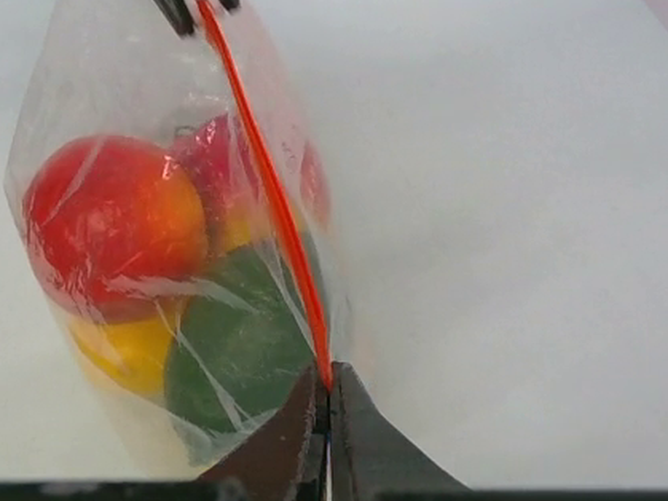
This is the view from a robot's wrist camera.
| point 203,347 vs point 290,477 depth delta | 153 mm |
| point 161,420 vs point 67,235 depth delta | 102 mm |
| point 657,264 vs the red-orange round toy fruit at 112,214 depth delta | 221 mm |
